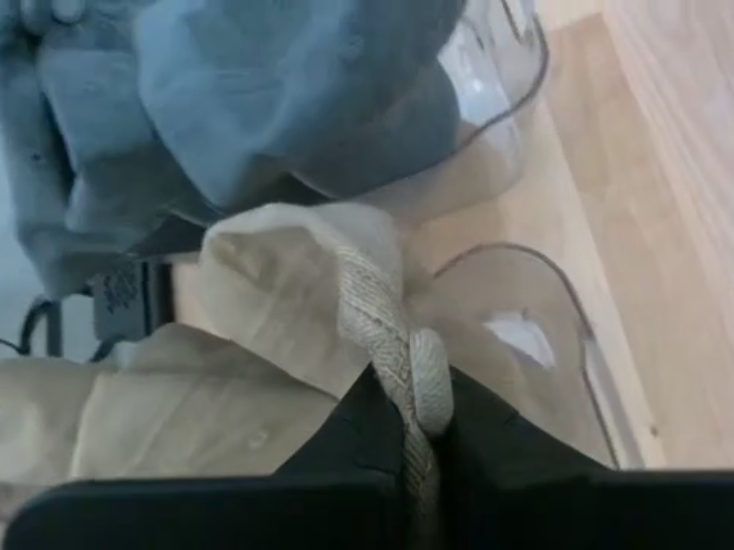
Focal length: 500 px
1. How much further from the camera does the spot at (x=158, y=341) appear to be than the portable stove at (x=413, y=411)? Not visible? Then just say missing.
missing
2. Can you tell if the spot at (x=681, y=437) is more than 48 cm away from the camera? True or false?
false
